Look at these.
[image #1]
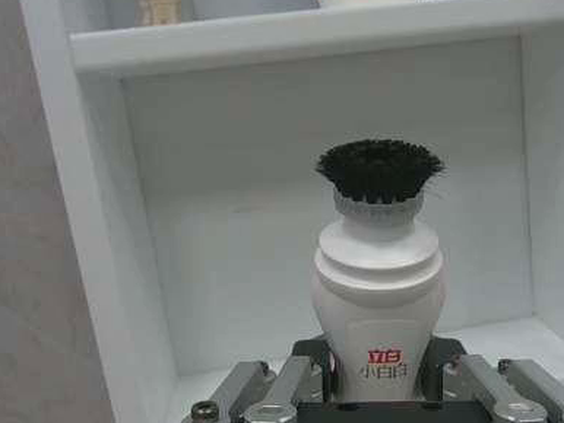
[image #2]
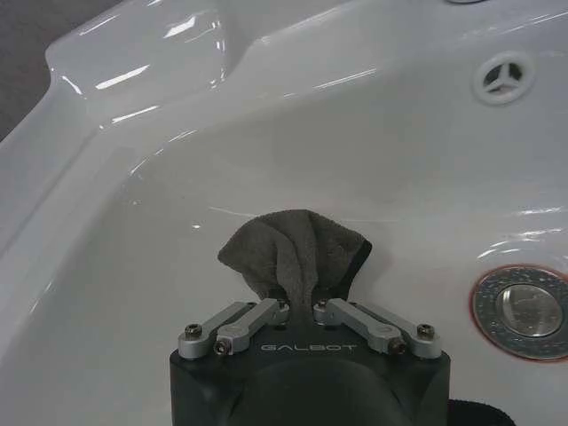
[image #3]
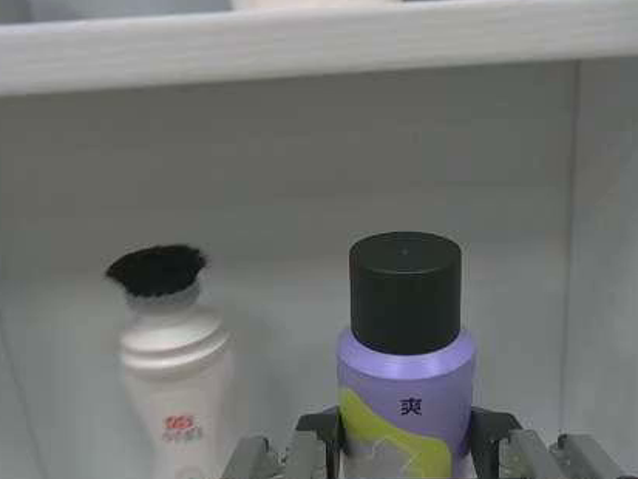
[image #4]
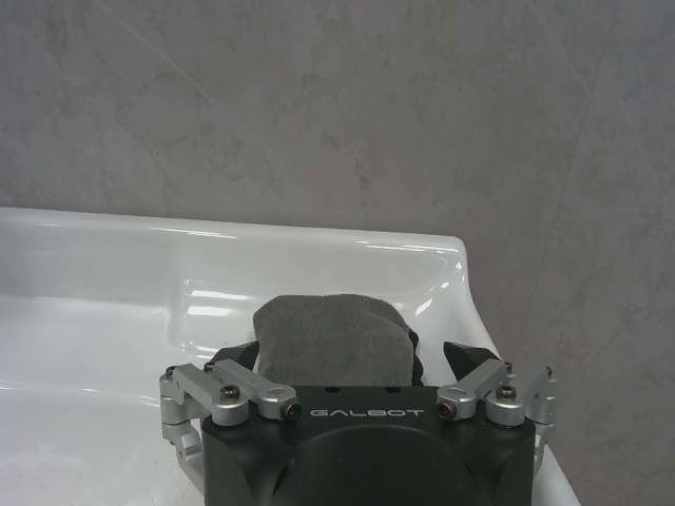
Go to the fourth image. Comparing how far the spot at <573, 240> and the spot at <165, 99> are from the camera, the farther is the spot at <573, 240>.
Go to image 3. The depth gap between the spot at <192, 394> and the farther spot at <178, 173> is 4.7cm.
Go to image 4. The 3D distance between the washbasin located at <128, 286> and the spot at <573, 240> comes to 36.7cm.
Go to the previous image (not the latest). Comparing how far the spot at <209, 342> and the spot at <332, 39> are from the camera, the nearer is the spot at <332, 39>.
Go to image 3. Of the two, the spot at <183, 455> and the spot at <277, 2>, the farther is the spot at <183, 455>.
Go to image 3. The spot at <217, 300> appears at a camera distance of 28.7cm.
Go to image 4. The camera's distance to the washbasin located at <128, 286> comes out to 32.5cm.
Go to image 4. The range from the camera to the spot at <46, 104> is 29.9cm.
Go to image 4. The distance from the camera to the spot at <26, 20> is 27.5cm.
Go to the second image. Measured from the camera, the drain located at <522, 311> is 21.0cm away.
